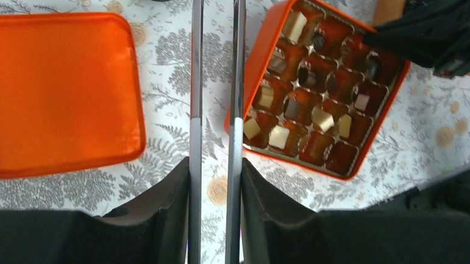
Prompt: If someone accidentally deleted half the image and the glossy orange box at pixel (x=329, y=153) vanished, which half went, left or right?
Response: right

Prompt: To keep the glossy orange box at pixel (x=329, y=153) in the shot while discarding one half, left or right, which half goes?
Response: left

